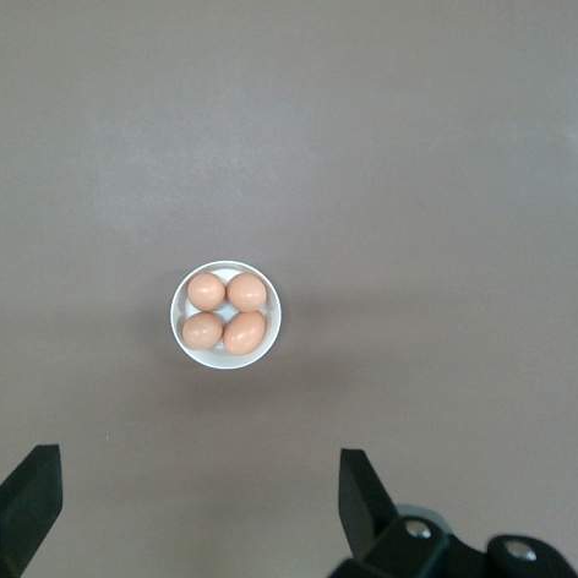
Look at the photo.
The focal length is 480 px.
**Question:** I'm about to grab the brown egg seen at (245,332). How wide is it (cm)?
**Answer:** 4.3 cm

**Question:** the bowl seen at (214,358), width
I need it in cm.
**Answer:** 12.2 cm

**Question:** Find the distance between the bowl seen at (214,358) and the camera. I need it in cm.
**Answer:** 52.6 cm

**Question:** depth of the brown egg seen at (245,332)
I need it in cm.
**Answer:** 51.4 cm

